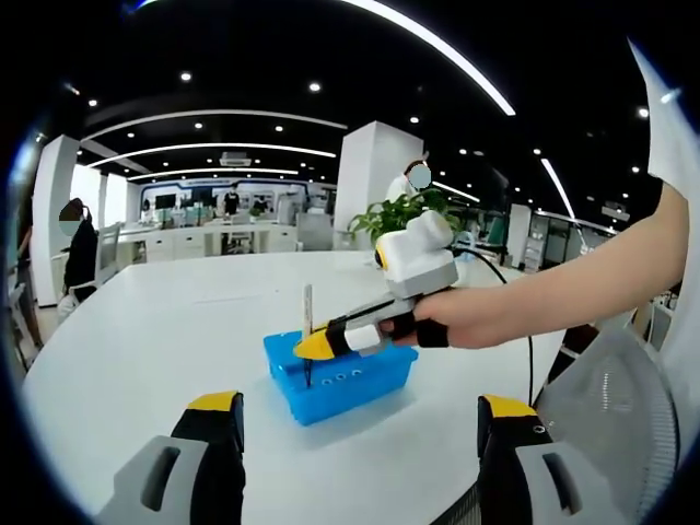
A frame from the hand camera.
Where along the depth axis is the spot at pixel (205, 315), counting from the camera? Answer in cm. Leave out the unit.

40

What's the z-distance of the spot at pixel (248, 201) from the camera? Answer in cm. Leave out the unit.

424

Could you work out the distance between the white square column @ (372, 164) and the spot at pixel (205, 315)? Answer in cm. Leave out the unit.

302

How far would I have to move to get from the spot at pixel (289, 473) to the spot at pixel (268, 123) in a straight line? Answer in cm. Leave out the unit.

445

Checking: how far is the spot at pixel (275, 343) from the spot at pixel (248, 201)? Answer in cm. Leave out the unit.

495

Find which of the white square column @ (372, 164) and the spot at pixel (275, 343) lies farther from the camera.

white square column @ (372, 164)

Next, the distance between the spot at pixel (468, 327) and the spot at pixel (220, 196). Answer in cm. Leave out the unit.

528

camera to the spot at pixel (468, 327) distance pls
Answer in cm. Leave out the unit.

20

